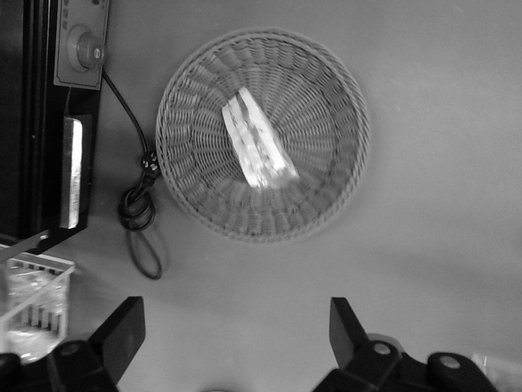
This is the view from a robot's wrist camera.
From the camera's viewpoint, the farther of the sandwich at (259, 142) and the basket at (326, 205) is the basket.
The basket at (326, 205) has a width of 29 centimetres.
